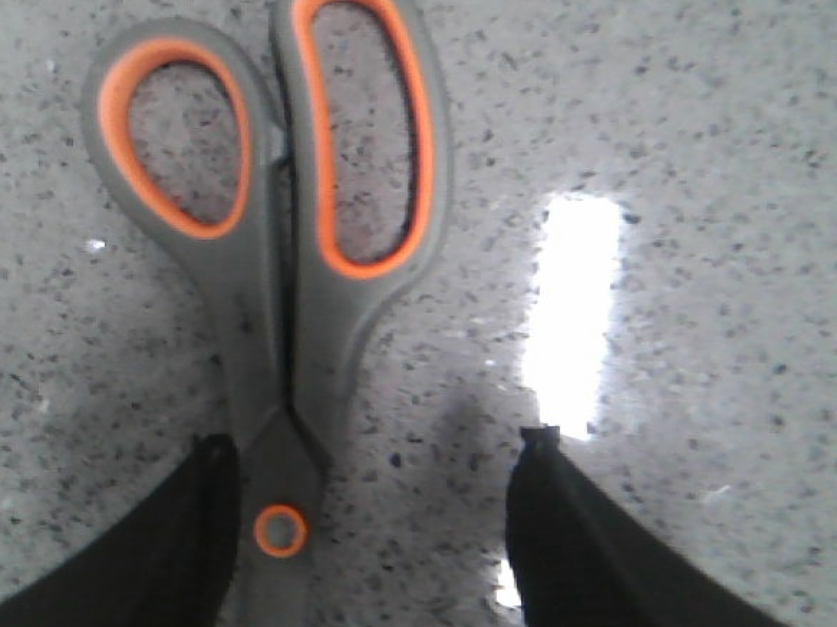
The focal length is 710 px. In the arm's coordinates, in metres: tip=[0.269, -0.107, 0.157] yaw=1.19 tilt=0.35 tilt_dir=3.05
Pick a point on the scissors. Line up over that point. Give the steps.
Scissors: at (289, 376)
Spot straight below the gripper: (389, 433)
Offset right in the picture ~ -0.021 m
Offset up in the picture ~ 0.013 m
Picture right, in the arm's axes = (cos(yaw), sin(yaw)) = (cos(1.19), sin(1.19)) = (0.372, 0.928)
Picture up, in the arm's axes = (-sin(yaw), cos(yaw)) = (-0.928, 0.372)
Move = offset right * picture right + offset up * picture up = -0.021 * (0.372, 0.928) + 0.013 * (-0.928, 0.372) = (-0.020, -0.015) m
Target = tip + move = (0.269, -0.107) + (-0.020, -0.015) = (0.249, -0.122) m
Length of the move = sqrt((-0.020)**2 + (-0.015)**2) = 0.025 m
Lined up before the move (within 0.02 m)? 0.025 >= 0.02, so no
